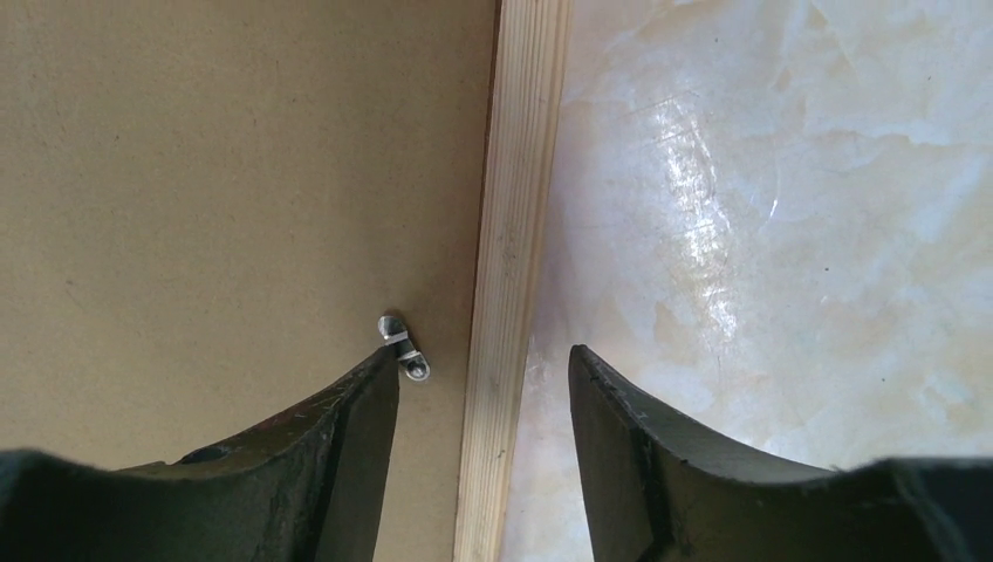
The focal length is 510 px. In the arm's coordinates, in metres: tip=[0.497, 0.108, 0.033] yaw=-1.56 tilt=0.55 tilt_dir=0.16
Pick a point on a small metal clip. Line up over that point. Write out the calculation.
Small metal clip: pixel (395, 333)
Going straight down, the gripper lands at: (486, 341)
Gap right in the image: about -0.028 m
Gap up in the image: about 0.002 m
Image right, in the arm's axes = (cos(yaw), sin(yaw)) = (cos(-1.56), sin(-1.56)) = (0.011, -1.000)
Image up, in the arm's axes = (-sin(yaw), cos(yaw)) = (1.000, 0.011)
Move = gap right * image right + gap up * image up = -0.028 * (0.011, -1.000) + 0.002 * (1.000, 0.011) = (0.002, 0.028) m
Goal = tip + move = (0.497, 0.108) + (0.002, 0.028) = (0.499, 0.136) m
Length of the move = sqrt(0.002^2 + 0.028^2) = 0.028 m
Lined up to begin with (within 0.02 m)? 0.028 >= 0.02, so no
